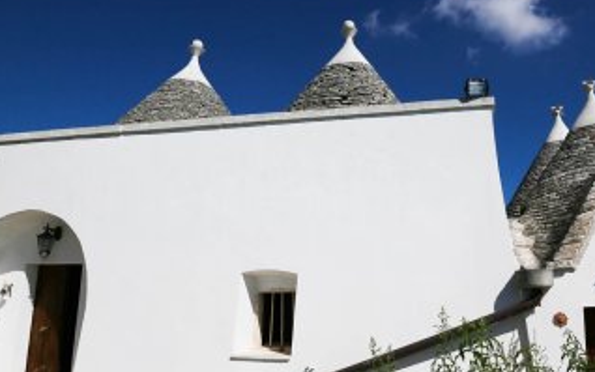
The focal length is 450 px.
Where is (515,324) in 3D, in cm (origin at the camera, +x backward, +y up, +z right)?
(-494, -170, 265)

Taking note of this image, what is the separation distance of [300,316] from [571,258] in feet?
11.7

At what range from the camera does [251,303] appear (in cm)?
669

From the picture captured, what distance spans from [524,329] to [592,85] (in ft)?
18.4

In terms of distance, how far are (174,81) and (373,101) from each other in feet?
16.7

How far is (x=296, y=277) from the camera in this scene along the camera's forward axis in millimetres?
6409

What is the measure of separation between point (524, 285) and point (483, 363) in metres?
2.35

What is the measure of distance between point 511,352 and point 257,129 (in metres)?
4.73

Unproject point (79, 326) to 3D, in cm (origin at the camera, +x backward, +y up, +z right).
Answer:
(-744, -205, -296)

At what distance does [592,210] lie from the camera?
5.15 meters

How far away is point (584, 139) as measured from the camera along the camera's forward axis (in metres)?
7.11

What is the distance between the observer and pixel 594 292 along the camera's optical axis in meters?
4.75

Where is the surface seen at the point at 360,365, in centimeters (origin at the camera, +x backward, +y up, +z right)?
(-535, -218, 80)

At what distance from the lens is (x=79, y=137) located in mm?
8201

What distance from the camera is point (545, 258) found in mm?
5283

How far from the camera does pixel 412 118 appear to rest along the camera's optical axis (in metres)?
6.23

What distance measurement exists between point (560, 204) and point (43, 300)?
8.43 m

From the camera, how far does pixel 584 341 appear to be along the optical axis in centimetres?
469
